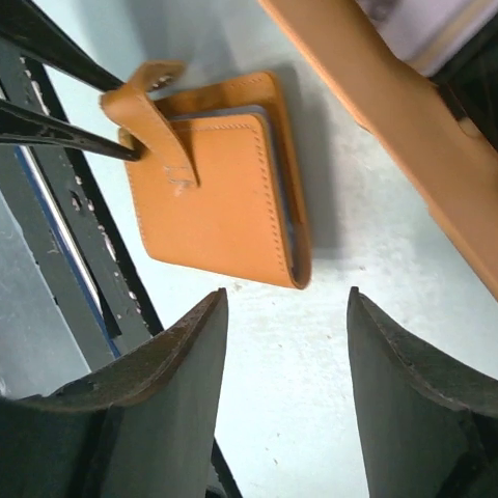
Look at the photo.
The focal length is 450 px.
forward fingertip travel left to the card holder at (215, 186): 5 centimeters.
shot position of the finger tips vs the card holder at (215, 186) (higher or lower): Lower.
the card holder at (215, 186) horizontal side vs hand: Left.
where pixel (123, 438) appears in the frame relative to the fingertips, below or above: Below.
